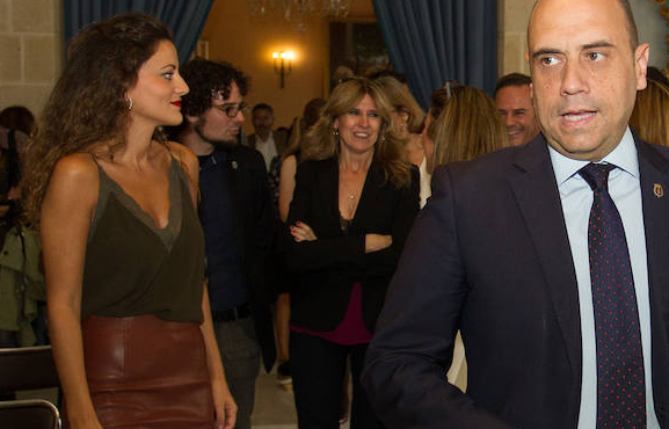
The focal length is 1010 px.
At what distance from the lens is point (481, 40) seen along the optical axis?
6.95 m

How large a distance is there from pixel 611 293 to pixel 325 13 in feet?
31.7

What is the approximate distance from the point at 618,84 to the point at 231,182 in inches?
77.7

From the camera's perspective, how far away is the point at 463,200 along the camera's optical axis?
57.0 inches

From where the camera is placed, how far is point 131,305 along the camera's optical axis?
2.21 m

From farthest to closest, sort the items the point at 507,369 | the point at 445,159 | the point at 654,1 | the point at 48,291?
the point at 654,1, the point at 445,159, the point at 48,291, the point at 507,369

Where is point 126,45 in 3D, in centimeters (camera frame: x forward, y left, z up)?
(229, 47, 38)

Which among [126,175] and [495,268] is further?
[126,175]

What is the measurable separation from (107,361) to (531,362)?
1.14 metres

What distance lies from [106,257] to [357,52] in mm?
11471

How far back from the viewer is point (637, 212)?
1.46 m

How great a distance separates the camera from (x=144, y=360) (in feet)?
7.28

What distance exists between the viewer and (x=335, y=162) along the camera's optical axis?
333 cm

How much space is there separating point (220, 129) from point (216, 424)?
1.03 meters

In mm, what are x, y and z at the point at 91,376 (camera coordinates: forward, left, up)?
(2206, 538, -357)

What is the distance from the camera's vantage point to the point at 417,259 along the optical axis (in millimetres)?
1457

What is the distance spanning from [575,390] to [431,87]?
569 cm

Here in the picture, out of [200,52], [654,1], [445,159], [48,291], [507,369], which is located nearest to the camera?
[507,369]

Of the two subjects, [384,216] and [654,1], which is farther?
[654,1]

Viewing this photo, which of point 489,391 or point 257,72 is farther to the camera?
point 257,72

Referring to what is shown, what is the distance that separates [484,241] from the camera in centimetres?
141

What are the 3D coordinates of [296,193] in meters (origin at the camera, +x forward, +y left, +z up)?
(3.33, 0.13, 0.07)

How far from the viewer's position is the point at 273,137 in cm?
967
